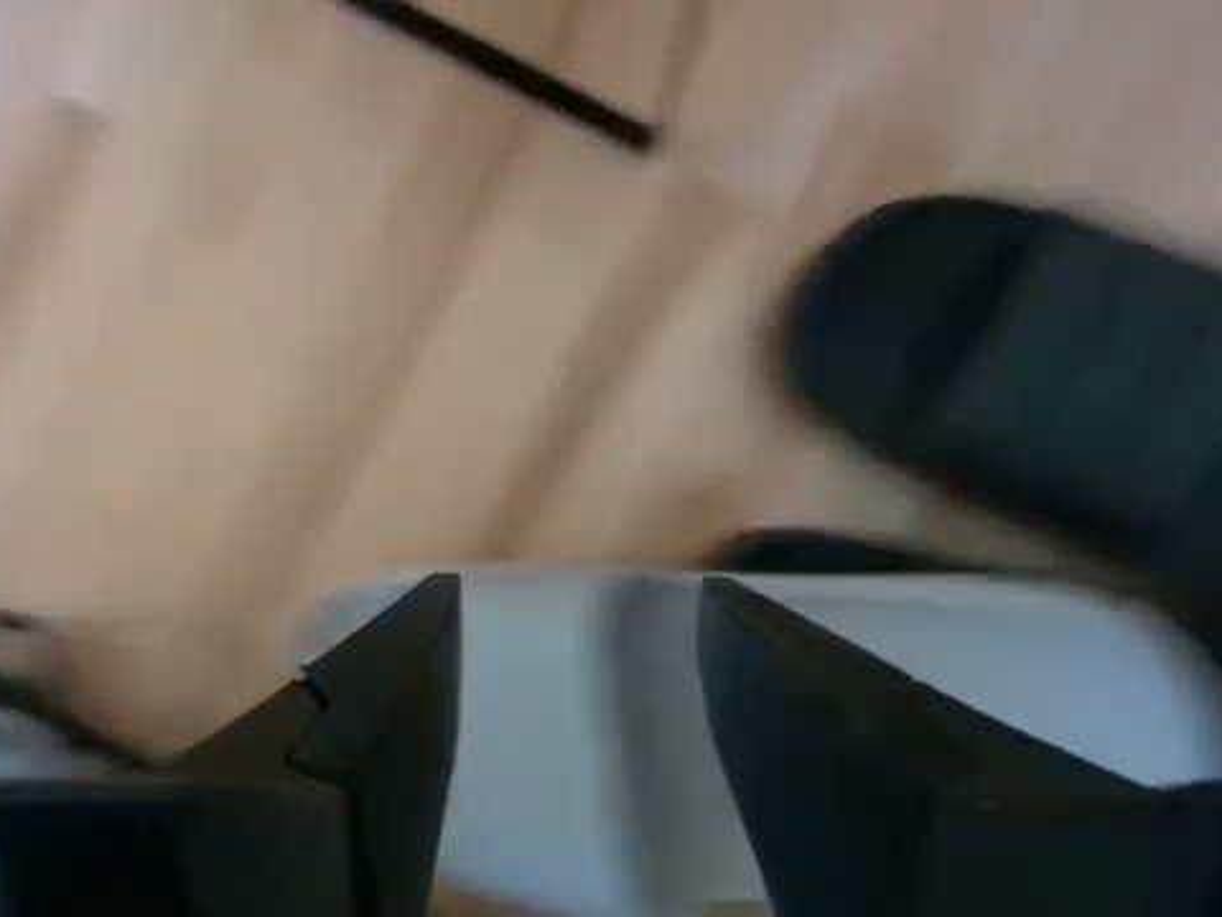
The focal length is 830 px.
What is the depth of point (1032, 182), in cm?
28.3
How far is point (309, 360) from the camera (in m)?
0.300
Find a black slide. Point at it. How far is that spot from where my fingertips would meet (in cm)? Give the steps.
Where the fingertips would meet: at (582, 610), depth ≈ 11.0 cm
Black slide: at (1045, 360), depth ≈ 23.1 cm
Forward = object depth - fingertip depth = 23.1 - 11.0 = 12.1 cm
Right of the fingertips ≈ 14.2 cm
Down from the fingertips ≈ -4.9 cm
Straight-line distance = sqrt(forward^2 + right^2 + down^2) = sqrt(12.1^2 + 14.2^2 + (-4.9)^2) = 19.3 cm
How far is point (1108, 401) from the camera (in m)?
0.225
